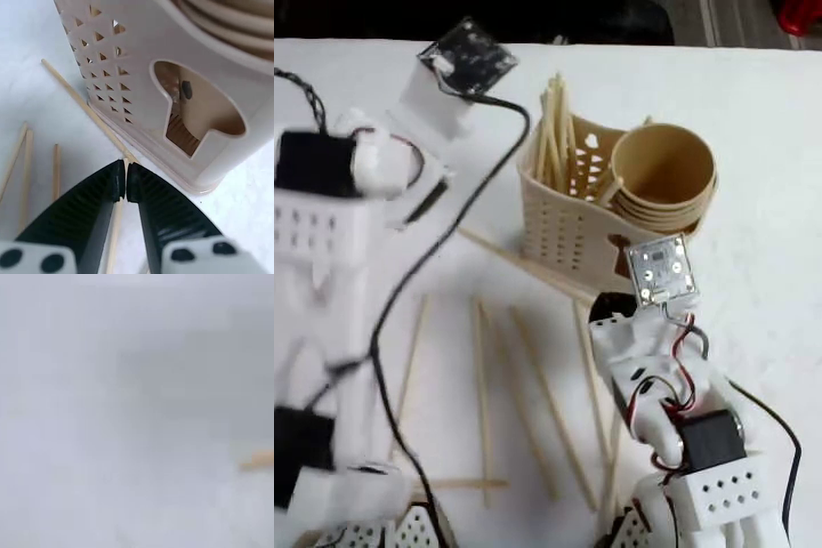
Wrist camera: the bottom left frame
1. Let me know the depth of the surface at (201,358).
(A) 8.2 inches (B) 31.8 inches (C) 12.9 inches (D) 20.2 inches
C
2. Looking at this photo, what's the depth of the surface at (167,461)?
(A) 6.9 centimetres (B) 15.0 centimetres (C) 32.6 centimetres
C
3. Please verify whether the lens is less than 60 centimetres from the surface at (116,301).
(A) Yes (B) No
A
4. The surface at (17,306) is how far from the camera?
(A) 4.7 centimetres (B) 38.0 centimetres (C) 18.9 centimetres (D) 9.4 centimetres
B
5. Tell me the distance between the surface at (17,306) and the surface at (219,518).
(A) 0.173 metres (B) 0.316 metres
A
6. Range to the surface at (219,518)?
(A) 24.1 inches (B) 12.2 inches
B
